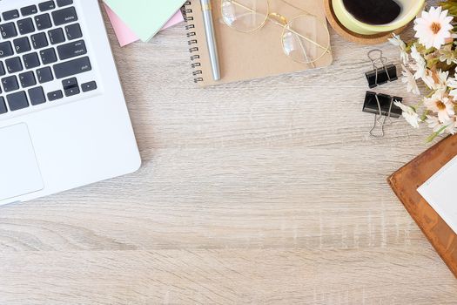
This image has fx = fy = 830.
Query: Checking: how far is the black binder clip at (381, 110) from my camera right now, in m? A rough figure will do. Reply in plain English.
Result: The estimated depth of the black binder clip at (381, 110) from the camera is 0.91 m.
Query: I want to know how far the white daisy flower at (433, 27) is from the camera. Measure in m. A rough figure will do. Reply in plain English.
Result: From where the picture was taken, the white daisy flower at (433, 27) is about 0.81 m away.
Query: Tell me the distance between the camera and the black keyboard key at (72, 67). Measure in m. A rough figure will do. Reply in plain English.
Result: The black keyboard key at (72, 67) is at a depth of 0.88 m.
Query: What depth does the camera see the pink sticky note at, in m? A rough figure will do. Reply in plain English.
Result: From the lens, the pink sticky note is about 0.91 m away.
